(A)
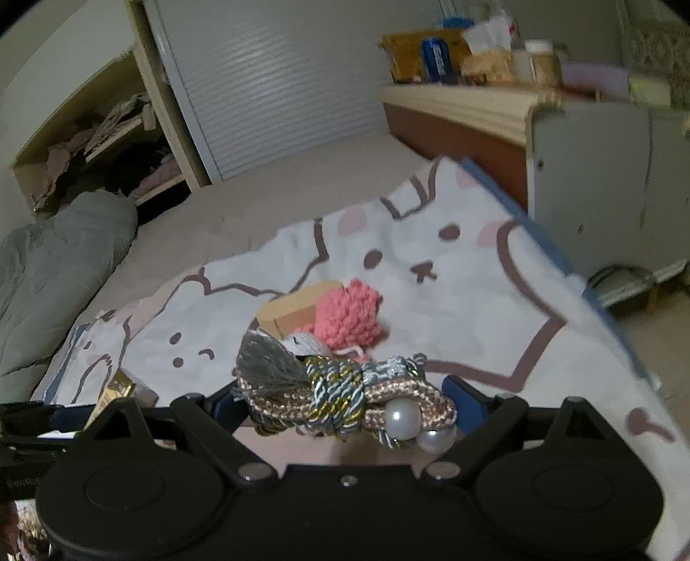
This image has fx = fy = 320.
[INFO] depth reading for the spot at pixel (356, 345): 25.3 centimeters
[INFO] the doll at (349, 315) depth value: 24.9 centimeters
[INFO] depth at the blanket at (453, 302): 26.5 centimeters
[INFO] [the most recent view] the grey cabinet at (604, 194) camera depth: 24.7 centimeters
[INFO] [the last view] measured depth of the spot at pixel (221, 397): 10.4 centimeters
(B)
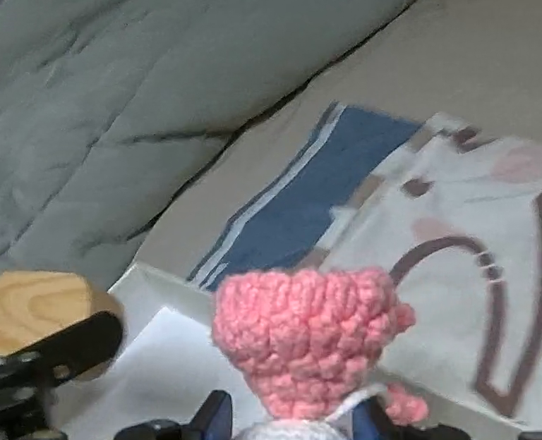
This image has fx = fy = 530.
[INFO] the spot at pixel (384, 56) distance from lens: 63.3 centimeters
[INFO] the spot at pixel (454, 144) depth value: 43.8 centimeters
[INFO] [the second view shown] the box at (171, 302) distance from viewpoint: 40.8 centimeters
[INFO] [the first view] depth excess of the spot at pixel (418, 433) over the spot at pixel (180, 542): 7.8 centimeters
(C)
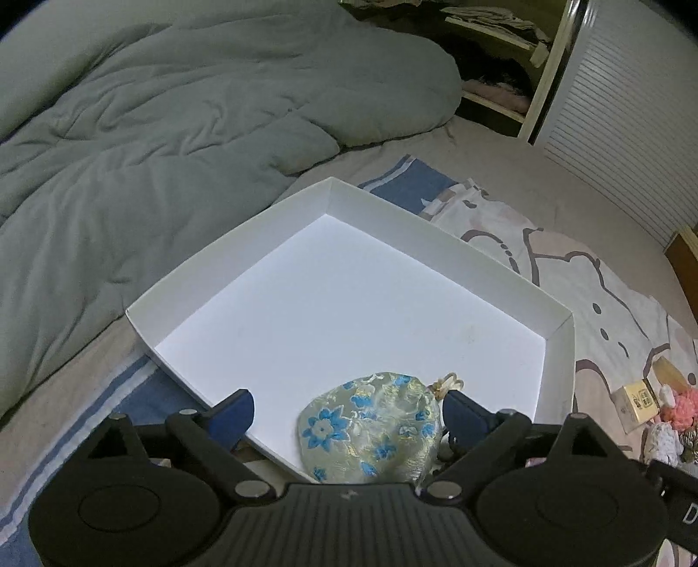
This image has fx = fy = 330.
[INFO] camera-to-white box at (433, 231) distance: 32.9 centimeters
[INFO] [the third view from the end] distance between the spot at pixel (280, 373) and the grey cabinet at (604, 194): 34.9 centimeters
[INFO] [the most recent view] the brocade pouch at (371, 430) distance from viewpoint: 19.3 centimeters
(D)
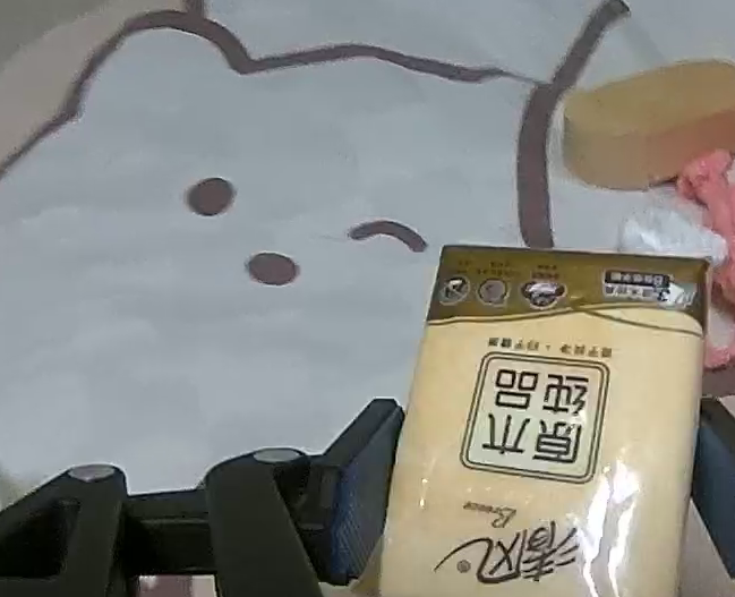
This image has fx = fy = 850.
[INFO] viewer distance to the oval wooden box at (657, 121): 29.8 centimeters
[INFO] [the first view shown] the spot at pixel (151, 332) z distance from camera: 39.4 centimeters
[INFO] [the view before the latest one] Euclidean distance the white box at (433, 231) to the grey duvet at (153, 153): 31.4 centimeters
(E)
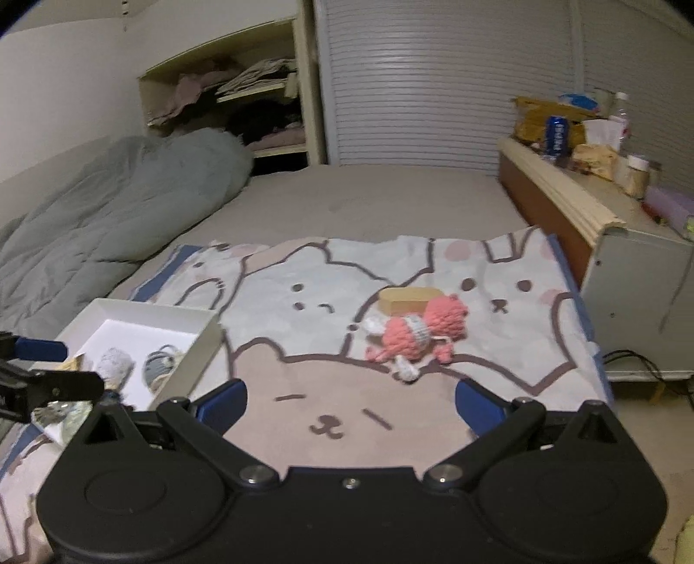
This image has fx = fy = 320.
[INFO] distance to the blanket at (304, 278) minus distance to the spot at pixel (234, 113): -73.3 centimeters
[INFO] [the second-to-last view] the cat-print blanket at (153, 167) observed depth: 34.3 centimeters
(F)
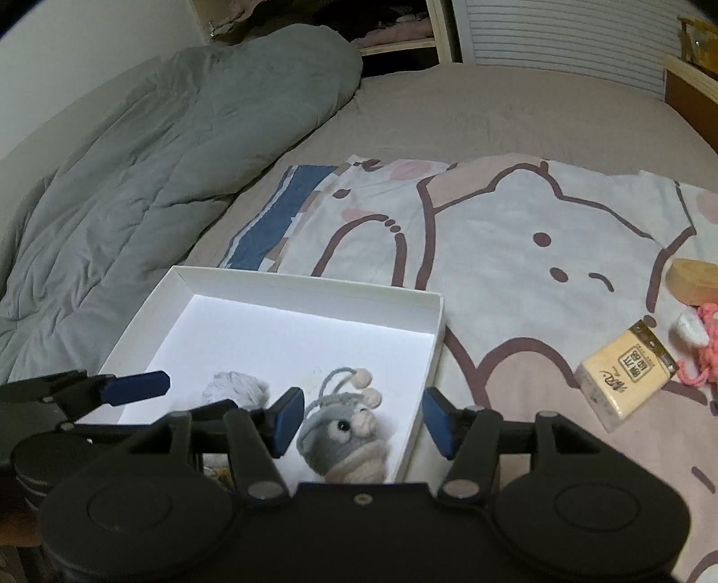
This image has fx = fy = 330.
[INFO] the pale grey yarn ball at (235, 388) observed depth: 23.7 centimeters
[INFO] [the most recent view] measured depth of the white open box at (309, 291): 28.8 centimeters
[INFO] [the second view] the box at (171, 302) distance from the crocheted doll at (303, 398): 29.9 centimeters
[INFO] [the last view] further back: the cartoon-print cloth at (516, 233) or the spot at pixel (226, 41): The spot at pixel (226, 41)
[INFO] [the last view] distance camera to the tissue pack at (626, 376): 17.5 centimeters
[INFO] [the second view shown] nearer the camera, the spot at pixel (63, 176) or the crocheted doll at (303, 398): The crocheted doll at (303, 398)
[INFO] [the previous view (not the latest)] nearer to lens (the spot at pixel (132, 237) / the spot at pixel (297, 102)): The spot at pixel (132, 237)
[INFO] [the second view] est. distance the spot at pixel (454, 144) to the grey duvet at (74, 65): 41.1 centimeters
